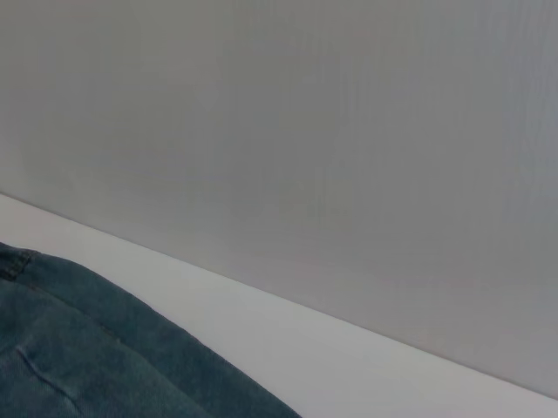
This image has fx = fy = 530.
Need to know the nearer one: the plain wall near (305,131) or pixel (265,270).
plain wall near (305,131)
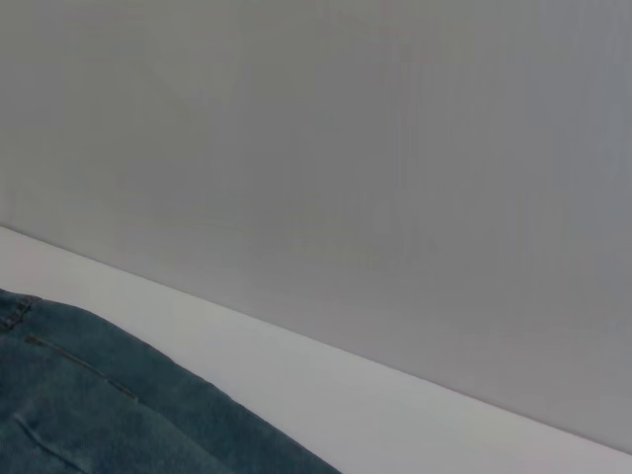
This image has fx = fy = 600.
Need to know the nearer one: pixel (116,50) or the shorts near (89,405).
shorts near (89,405)
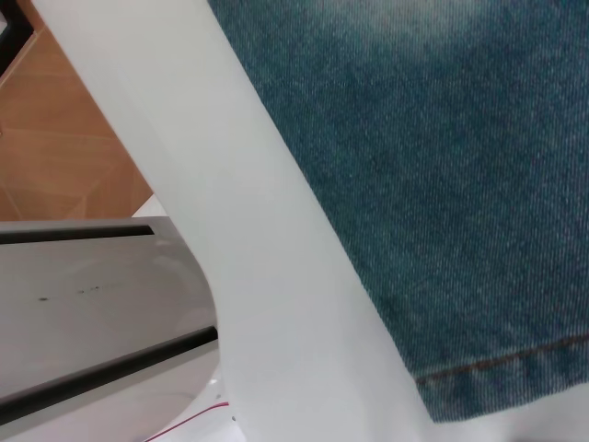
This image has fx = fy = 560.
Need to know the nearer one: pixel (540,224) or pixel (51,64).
pixel (540,224)
